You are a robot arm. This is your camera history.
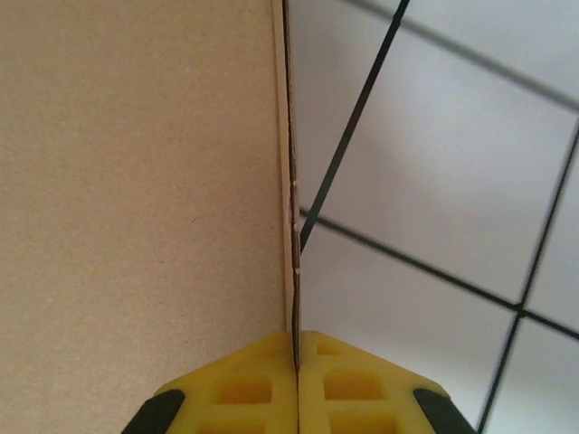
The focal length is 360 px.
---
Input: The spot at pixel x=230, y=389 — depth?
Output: approx. 0.071 meters
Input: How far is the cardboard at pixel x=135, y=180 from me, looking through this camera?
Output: approx. 0.138 meters
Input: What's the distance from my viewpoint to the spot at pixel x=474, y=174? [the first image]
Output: approx. 0.160 meters
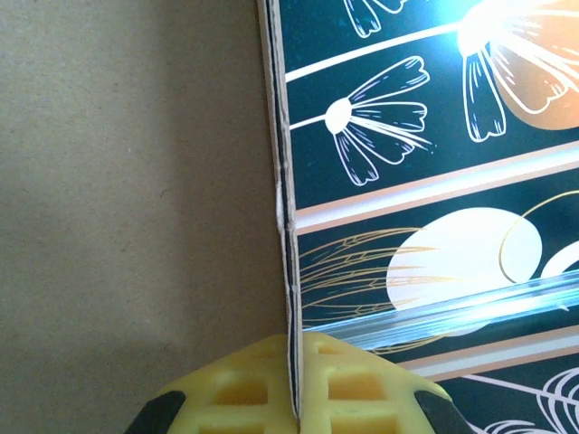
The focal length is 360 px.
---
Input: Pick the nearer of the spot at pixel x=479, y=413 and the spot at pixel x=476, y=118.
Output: the spot at pixel x=476, y=118
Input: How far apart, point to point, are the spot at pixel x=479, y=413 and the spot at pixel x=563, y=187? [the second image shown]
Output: approx. 0.344 meters
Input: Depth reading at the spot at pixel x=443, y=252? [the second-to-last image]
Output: approx. 0.154 meters
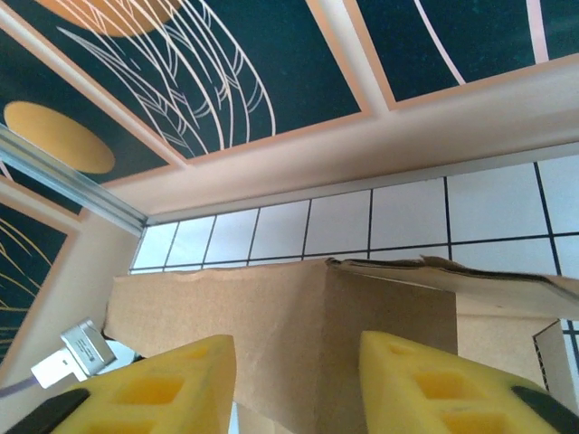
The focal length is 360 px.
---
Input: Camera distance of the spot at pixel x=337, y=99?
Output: approx. 0.435 meters
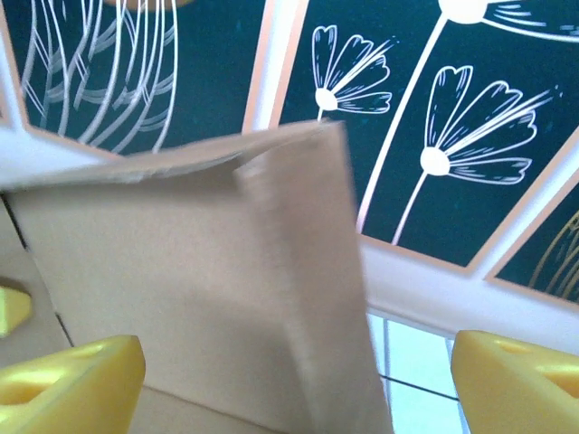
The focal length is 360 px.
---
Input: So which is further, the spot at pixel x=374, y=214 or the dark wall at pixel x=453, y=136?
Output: the spot at pixel x=374, y=214
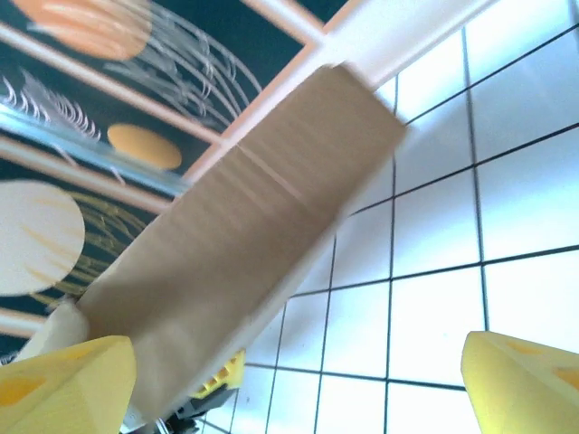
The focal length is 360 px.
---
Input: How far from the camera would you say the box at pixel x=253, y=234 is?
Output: approx. 0.143 meters
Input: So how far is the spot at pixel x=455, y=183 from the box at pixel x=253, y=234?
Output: approx. 0.283 meters
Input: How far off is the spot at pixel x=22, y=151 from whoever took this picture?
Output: approx. 0.811 meters
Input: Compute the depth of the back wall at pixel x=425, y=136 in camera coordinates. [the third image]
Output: approx. 0.458 meters
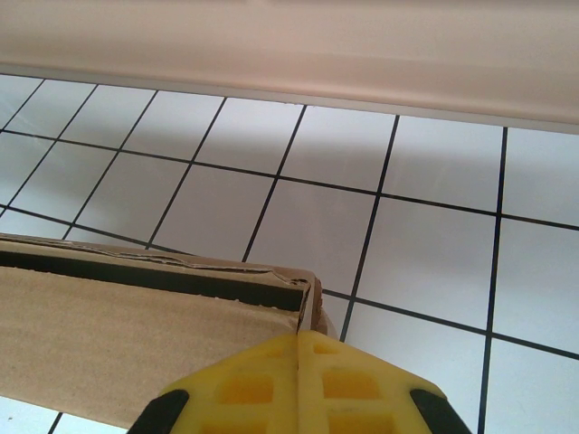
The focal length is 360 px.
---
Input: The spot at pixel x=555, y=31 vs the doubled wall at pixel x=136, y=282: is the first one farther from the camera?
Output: yes
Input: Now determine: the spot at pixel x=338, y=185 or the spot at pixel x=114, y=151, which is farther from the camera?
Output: the spot at pixel x=114, y=151
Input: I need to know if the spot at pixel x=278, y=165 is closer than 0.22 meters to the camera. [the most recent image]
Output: no
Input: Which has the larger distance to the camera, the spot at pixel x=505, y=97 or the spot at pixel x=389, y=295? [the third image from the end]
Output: the spot at pixel x=389, y=295
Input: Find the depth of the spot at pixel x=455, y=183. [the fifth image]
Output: approx. 0.356 meters
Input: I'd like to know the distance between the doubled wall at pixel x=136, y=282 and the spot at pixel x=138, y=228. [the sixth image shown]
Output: approx. 0.256 meters
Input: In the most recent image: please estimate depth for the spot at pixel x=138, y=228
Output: approx. 0.357 meters
